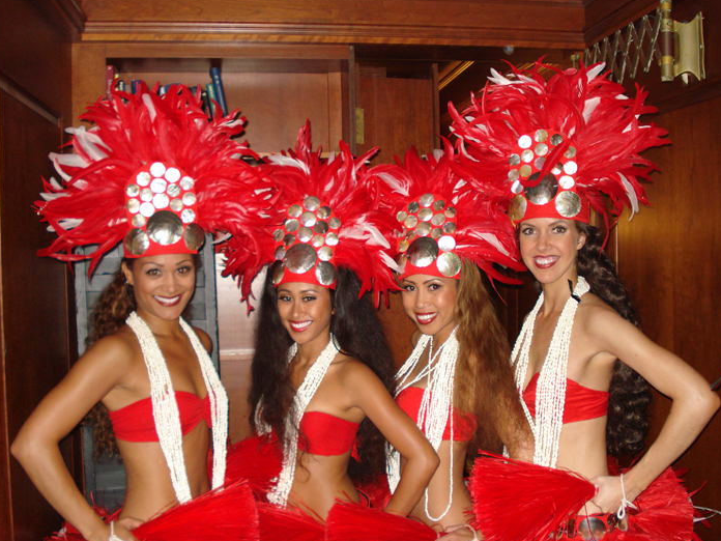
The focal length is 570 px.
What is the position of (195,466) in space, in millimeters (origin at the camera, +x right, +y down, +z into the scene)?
(-525, 623, 1800)

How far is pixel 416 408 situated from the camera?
1.93 m

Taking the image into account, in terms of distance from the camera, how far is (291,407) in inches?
73.7

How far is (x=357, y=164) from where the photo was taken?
6.63 ft

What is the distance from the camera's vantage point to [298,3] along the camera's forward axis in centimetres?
264

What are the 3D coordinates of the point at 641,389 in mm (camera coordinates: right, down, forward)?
(942, 397, 1896)

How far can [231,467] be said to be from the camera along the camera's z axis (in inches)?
79.1

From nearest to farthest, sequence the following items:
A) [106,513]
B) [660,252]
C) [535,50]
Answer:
[106,513] → [660,252] → [535,50]

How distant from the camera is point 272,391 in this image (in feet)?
6.42

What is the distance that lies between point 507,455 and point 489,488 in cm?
26

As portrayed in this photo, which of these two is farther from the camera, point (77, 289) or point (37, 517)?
point (77, 289)

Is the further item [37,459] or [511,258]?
[511,258]

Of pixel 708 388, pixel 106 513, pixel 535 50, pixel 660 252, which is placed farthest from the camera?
pixel 535 50

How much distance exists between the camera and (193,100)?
1.85 m

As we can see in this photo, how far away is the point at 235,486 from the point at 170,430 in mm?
265

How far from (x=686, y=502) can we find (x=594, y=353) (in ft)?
1.89

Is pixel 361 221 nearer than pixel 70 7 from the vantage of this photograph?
Yes

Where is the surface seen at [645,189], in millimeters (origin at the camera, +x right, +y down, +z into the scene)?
(1186, -338, 2355)

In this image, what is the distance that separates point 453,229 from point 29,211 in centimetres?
153

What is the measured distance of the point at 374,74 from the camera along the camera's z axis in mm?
3111

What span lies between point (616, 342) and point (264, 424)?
118 centimetres

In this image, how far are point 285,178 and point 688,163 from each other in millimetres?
1500

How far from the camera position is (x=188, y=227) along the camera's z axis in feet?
5.80
